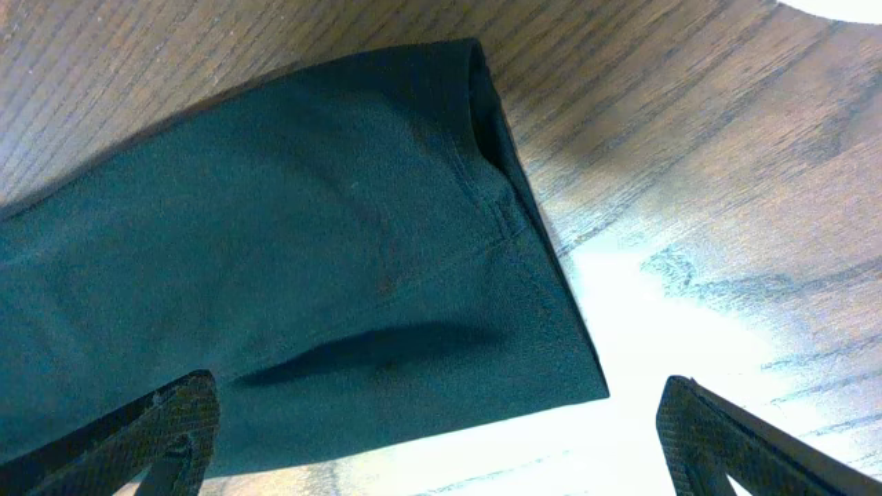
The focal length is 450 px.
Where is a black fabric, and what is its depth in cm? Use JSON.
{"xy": [298, 250], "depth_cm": 15.8}
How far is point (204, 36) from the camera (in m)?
0.140
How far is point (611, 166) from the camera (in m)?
0.130
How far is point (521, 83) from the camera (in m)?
0.128
